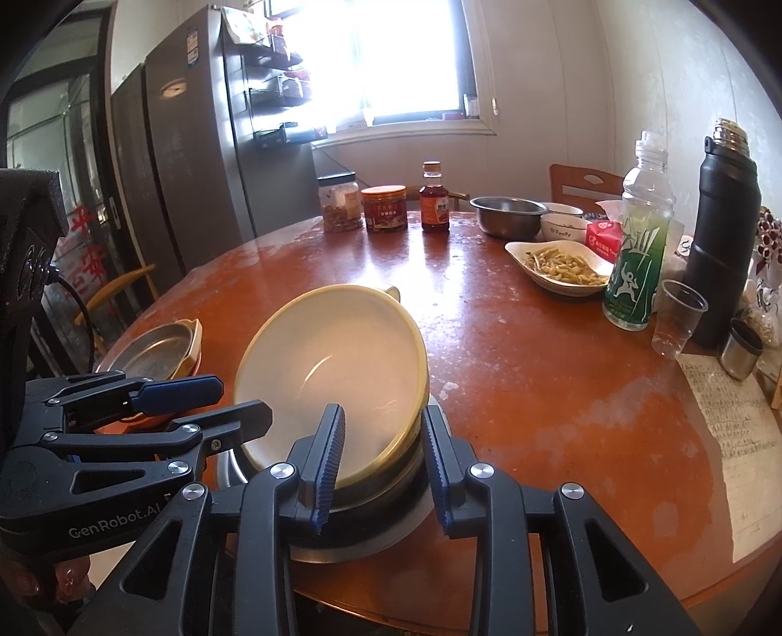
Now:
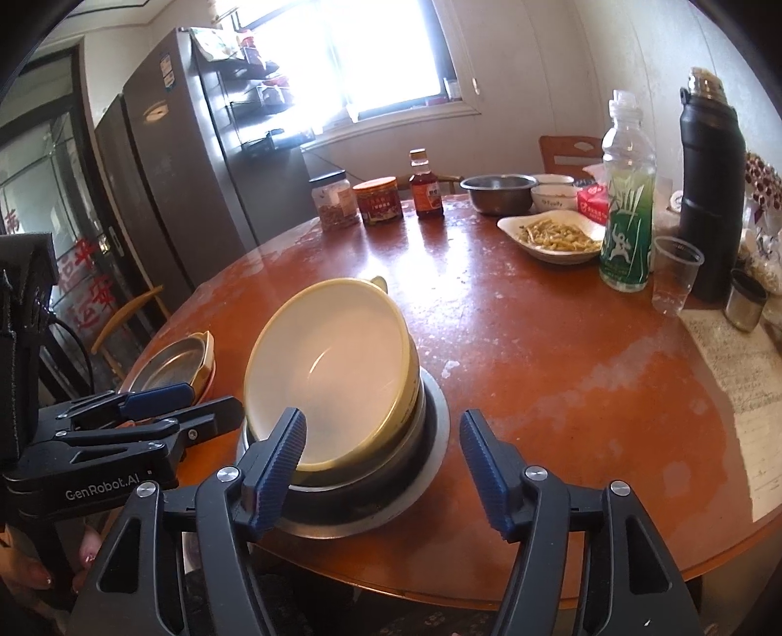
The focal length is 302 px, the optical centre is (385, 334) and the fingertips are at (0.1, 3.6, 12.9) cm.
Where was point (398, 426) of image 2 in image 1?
[406, 448]
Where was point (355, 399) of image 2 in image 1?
[354, 414]
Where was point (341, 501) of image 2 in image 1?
[339, 525]
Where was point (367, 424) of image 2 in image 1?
[375, 441]
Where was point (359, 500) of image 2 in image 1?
[355, 524]
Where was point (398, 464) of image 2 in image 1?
[398, 490]
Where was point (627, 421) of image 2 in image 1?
[622, 460]
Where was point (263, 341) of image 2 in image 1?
[261, 338]
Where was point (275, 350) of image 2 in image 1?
[272, 349]
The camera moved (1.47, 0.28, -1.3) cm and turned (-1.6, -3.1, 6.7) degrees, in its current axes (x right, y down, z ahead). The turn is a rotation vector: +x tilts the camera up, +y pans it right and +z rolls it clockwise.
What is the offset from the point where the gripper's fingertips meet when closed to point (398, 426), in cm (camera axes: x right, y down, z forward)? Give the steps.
Match in image 1: (406, 448)
Lens distortion: small
Without the rotation = (406, 448) rotated by (1.6, 3.1, -6.7) degrees = (435, 435)
Parallax in x = 435 - 398 = 37 px
Pixels from centre = 435 - 385 = 50 px
Depth = (focal length * move right - pixels from centre * move ahead) / parallax = (302 * 1.47 - 50 * (-1.3)) / 37 = (443.94 - (-65)) / 37 = 508.94 / 37 = 13.8 cm
Right of the camera = (x - centre x) * depth / focal length = (398 - 385) * 13.8 / 302 = 0.6 cm
Down from the camera = (y - centre y) * depth / focal length = (426 - 334) * 13.8 / 302 = 4.2 cm
Offset = (right, down, depth) - fingertips = (0.6, 4.2, 13.8) - (0.1, 3.6, 12.9) = (0.5, 0.6, 0.9) cm
Is that point where the fingertips would close? maybe
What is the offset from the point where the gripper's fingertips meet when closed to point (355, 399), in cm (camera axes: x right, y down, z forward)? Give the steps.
Match in image 1: (354, 414)
Lens distortion: small
Without the rotation = (354, 414) rotated by (1.6, 3.1, -6.7) degrees = (380, 407)
Parallax in x = 380 - 355 = 25 px
Pixels from centre = 380 - 385 = -5 px
Depth = (focal length * move right - pixels from centre * move ahead) / parallax = (302 * 1.47 - (-5) * (-1.3)) / 25 = (443.94 - 6.5) / 25 = 437.44 / 25 = 17.5 cm
Right of the camera = (x - centre x) * depth / focal length = (355 - 385) * 17.5 / 302 = -1.7 cm
Down from the camera = (y - centre y) * depth / focal length = (399 - 334) * 17.5 / 302 = 3.8 cm
Offset = (right, down, depth) - fingertips = (-1.7, 3.8, 17.5) - (0.1, 3.6, 12.9) = (-1.8, 0.2, 4.6) cm
Is that point where the fingertips would close? no
